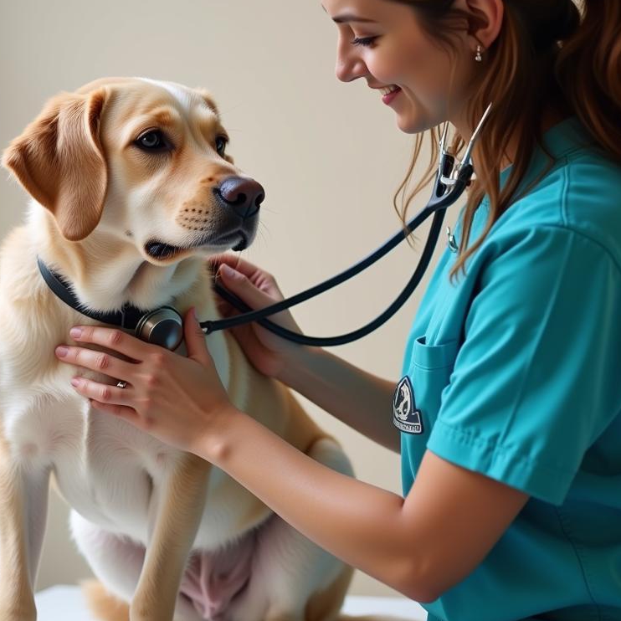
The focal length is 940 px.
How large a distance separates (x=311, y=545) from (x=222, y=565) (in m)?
0.17

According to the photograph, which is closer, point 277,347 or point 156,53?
point 277,347

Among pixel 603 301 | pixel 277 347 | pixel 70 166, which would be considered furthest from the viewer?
pixel 277 347

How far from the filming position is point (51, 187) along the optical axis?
4.04 feet

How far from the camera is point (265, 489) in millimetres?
1041

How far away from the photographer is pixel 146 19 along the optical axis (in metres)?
2.26

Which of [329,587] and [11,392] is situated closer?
[11,392]

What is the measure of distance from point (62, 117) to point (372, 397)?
64 centimetres

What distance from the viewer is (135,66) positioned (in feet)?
7.46

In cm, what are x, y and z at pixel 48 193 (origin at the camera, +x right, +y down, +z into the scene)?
(-35, -16, 123)

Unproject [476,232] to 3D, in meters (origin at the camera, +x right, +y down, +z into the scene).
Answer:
(0.20, -0.09, 1.14)

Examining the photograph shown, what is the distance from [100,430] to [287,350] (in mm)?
346

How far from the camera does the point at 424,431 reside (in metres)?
1.06

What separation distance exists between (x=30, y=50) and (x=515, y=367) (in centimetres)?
186

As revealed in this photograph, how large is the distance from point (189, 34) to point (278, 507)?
151 cm

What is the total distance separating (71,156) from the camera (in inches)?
48.6

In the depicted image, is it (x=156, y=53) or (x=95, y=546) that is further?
(x=156, y=53)

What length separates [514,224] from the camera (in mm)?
919

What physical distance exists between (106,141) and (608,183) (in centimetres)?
67

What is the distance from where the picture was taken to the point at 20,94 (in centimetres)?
234

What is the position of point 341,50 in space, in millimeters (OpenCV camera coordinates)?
(37, -307, 1107)

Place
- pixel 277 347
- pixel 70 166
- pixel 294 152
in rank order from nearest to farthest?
pixel 70 166 → pixel 277 347 → pixel 294 152

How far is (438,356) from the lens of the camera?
1.01 meters
